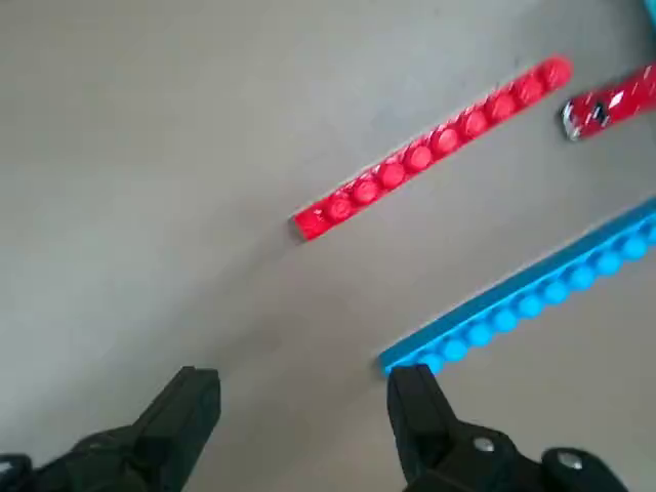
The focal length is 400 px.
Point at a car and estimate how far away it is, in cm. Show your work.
Position in the image: (588, 113)
Opposite edges: (605, 86), (619, 121)
Span in the image = sqrt((619 - 605)**2 + (121 - 86)**2) = 38 px
Actual span ~ 4.1 cm
Depth = focal length * actual span / span in the image = 400 * 4.1 / 38 = 43.2 cm
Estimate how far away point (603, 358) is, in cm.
50.1
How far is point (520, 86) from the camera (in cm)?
39.0
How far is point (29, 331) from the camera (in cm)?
46.2
